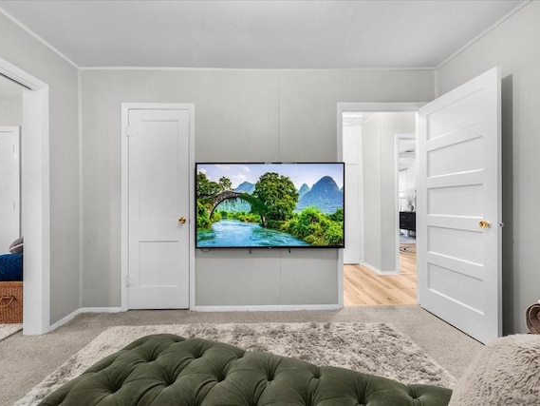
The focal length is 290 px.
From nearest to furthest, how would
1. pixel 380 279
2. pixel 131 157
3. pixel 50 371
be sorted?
pixel 50 371 < pixel 131 157 < pixel 380 279

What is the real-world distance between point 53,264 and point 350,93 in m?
3.52

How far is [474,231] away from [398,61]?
6.16 feet

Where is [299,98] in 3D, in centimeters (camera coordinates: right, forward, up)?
(32, 323, 116)

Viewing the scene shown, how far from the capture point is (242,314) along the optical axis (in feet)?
10.00

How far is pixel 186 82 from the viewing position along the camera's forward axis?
316cm

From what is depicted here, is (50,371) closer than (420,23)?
Yes

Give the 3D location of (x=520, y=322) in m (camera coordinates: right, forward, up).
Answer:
(1.94, 2.33, -0.93)

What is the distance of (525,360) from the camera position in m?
0.51

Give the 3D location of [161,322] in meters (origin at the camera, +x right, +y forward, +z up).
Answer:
(-1.06, 2.79, -1.17)

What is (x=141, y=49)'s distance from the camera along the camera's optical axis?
2.78 metres

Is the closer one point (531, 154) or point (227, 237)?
point (531, 154)

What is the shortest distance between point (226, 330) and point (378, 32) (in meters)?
2.96

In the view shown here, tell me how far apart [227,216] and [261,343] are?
4.30 ft

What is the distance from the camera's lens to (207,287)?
10.3 feet

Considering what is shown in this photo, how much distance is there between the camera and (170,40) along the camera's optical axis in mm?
2631

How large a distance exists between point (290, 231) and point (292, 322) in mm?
908

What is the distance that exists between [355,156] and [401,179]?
20.9ft

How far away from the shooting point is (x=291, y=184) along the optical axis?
311 centimetres

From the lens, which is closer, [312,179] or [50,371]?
[50,371]

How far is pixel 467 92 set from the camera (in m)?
2.58

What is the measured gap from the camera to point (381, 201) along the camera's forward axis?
496 centimetres

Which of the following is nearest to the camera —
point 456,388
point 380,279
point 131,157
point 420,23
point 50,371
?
point 456,388
